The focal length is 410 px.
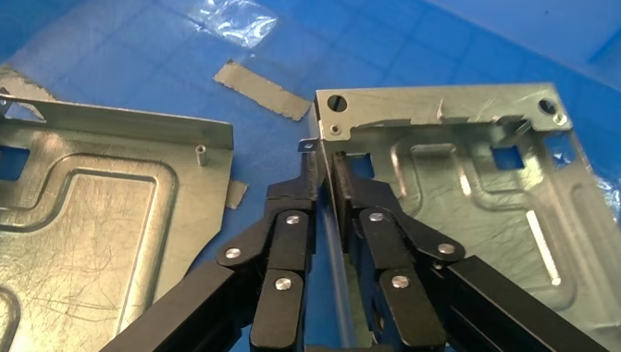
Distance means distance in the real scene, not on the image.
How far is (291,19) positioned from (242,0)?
0.037 m

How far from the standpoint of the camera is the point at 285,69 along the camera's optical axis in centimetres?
24.6

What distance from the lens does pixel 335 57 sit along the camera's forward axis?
10.14 inches

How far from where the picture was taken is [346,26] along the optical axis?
0.274m

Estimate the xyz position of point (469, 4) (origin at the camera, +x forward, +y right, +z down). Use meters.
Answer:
(0.292, 0.117, -0.126)

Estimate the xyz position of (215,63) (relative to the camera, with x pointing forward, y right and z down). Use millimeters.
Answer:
(239, -57, -68)

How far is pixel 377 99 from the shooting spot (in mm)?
175

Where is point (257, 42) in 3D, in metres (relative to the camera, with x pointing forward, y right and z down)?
(0.252, -0.033, -0.085)

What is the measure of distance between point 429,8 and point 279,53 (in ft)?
0.417

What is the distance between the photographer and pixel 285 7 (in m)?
0.272

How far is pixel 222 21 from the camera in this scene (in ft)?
0.838

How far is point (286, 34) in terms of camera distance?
10.23 inches

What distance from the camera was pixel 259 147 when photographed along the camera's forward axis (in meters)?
0.219

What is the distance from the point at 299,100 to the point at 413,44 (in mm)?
99

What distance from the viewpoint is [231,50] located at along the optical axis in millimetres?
246
